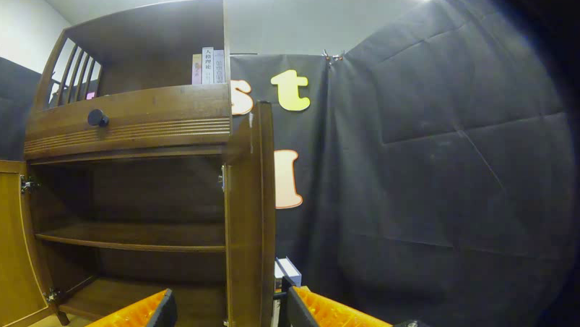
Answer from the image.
how far away is the knob located at (98, 118) from point (211, 268)
(Unit: mm) A rough figure will do. Reply in plain English.
I get 680 millimeters.
When you look at this photo, can you tell me which of the two, the knob located at (98, 118) or point (253, 142), is positioned farther away from the camera that took it? Reply in plain English.
My answer is the knob located at (98, 118).
Give me the range from the camera to point (336, 207). (Unit: mm) A rough figure will do. Reply in plain English.
1107 millimeters.
ok so point (97, 234) and point (211, 268), which one is further away from the camera in this shot
Reply in plain English.
The more distant is point (211, 268).
How far is point (120, 199) from where the picture was taken in mm? A rough figure will do. Reply in plain English.
Its depth is about 641 millimeters.
What's the z-distance of point (186, 90) from the camera in mm? A rough figure will do. Reply in plain English.
Looks like 440 millimeters.
how far point (336, 207) from point (329, 160)
(Unit: mm) A rough figure will do. Reply in plain English.
roughly 265 millimeters
